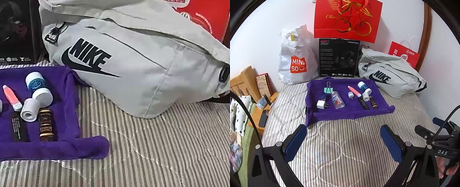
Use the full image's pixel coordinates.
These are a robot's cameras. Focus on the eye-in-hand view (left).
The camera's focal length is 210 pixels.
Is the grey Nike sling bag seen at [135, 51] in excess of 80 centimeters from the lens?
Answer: no
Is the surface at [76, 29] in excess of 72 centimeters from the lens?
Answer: no
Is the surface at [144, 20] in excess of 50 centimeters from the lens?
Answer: no
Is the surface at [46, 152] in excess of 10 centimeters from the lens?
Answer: yes
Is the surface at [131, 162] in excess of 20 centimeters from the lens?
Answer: yes
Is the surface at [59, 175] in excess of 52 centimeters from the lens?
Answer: no
